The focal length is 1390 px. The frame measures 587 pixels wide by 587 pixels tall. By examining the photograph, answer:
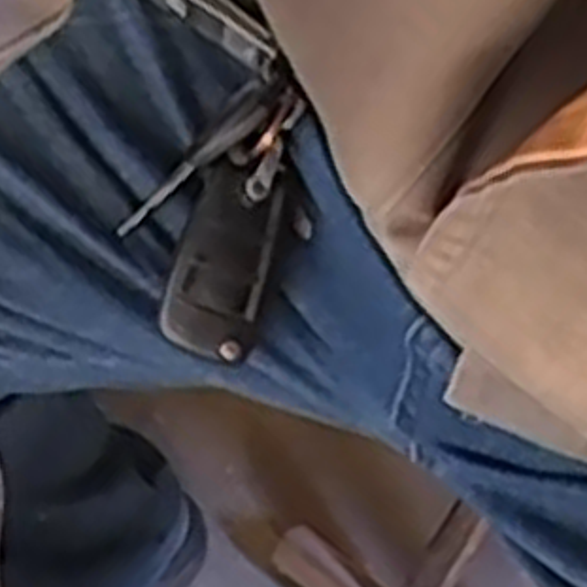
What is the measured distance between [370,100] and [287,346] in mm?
211

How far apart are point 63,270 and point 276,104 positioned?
94 millimetres

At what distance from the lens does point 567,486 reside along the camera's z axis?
0.420 m

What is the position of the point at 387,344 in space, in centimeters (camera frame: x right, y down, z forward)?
(2.9, 1.6, 43.8)

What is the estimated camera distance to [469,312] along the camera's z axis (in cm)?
29.7

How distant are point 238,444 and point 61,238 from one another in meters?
0.463

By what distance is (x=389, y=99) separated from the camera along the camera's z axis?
0.279 meters

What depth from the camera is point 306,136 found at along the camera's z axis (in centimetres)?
46.6

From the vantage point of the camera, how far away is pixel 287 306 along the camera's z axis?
1.577ft

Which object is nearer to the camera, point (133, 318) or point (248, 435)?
point (133, 318)

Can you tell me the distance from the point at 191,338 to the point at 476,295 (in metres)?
0.194

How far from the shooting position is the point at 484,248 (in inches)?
11.05

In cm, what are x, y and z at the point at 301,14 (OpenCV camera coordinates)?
(0.1, -5.7, 29.2)

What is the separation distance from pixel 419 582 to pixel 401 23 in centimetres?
59.3

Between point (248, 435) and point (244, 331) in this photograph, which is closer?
point (244, 331)

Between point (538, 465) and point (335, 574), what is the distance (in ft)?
1.423

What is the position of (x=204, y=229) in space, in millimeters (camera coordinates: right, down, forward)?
(-29, -21, 463)

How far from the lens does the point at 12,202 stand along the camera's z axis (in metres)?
0.477

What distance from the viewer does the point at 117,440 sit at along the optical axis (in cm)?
78.2

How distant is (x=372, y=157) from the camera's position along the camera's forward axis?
11.65 inches
